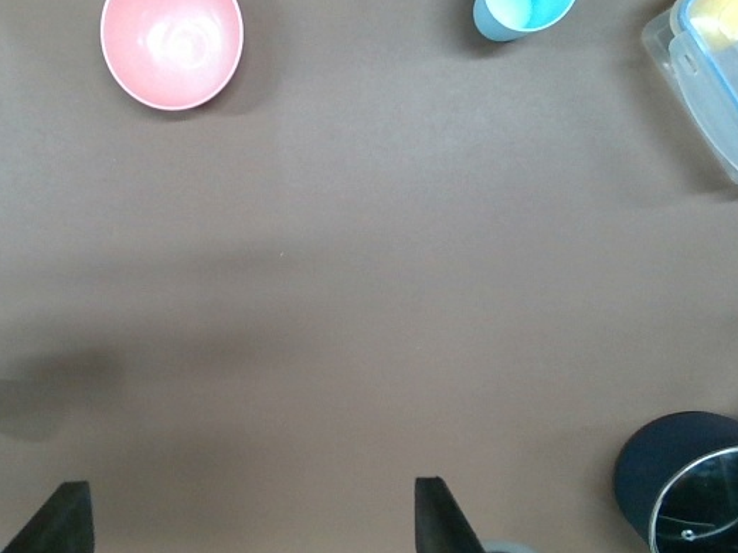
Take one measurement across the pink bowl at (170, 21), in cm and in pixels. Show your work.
Physical size ≈ 13.3 cm
Opposite edges: (101, 31), (242, 31)
Size in the image = 242 - 101 = 141 px
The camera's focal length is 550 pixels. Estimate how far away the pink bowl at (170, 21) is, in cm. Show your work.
Distance from the camera = focal length · physical size / size in the image = 550 · 13.3 / 141 = 51.9 cm
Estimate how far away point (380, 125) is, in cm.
55.0
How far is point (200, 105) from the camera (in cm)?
56.2
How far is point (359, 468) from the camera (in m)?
0.627
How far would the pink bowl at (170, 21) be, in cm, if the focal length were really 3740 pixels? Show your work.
Distance from the camera = focal length · physical size / size in the image = 3740 · 13.3 / 141 = 352.8 cm
